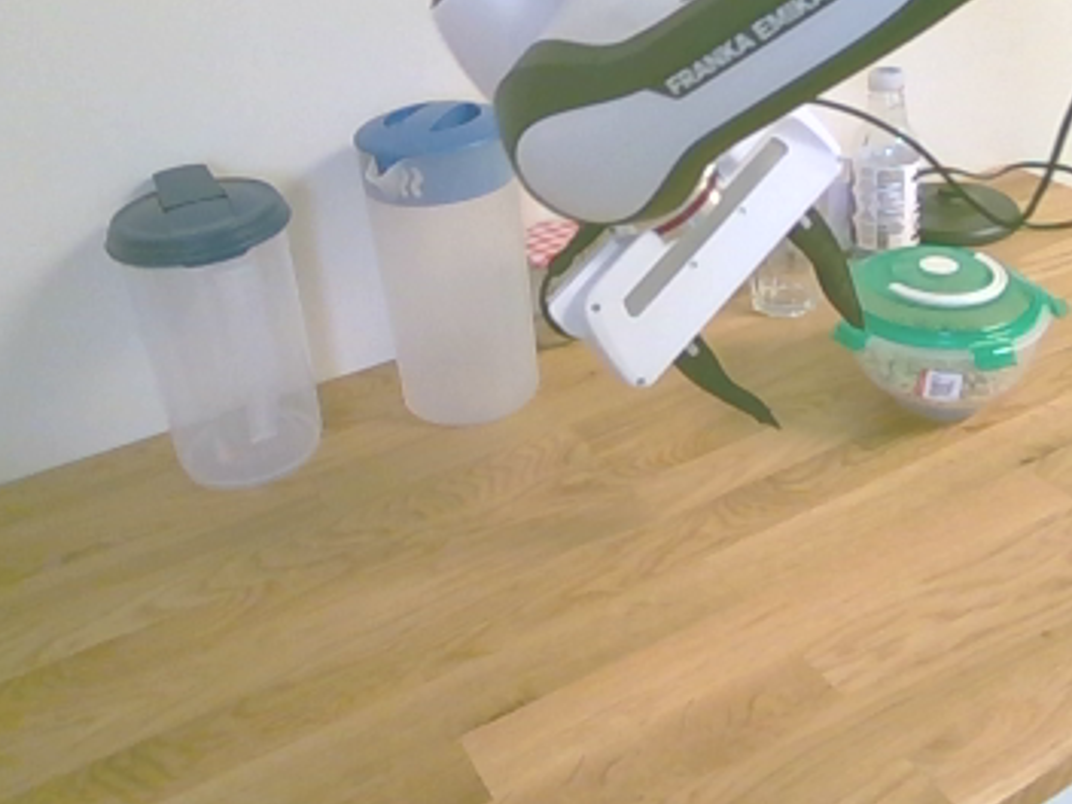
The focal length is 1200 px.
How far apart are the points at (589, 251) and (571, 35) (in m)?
0.192
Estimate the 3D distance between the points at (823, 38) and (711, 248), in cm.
27.2
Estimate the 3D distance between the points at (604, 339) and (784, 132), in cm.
16.7
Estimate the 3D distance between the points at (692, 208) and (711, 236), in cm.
3.1
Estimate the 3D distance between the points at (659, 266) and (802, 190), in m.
0.105
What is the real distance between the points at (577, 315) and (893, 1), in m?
0.308
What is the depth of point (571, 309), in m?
0.703
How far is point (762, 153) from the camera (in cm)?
73.3
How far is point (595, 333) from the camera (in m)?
0.702
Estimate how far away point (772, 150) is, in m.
0.735
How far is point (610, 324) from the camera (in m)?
0.705
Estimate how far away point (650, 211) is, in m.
0.557
